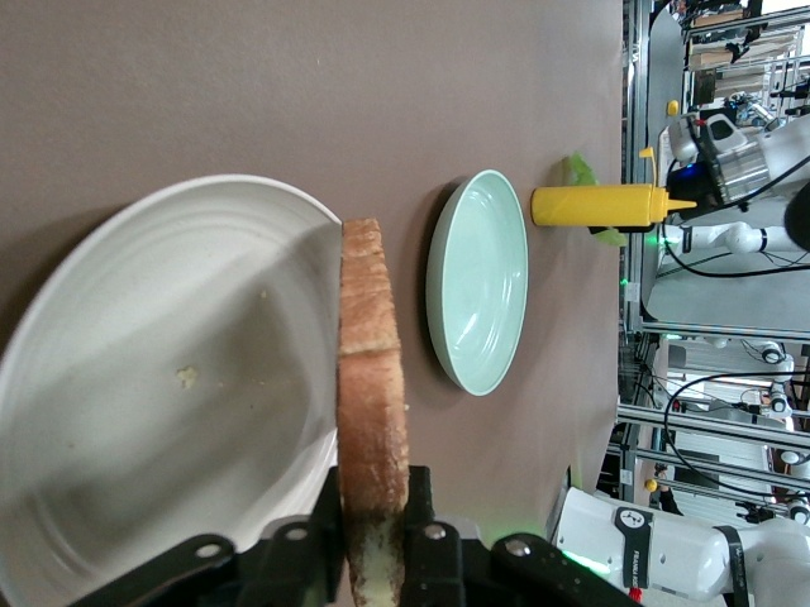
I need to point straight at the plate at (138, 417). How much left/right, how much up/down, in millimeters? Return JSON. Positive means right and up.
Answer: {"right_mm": -94, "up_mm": 18}
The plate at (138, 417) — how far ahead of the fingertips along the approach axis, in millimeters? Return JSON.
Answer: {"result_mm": 25}
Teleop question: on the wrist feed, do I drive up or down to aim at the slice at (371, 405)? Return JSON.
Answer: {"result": "up"}
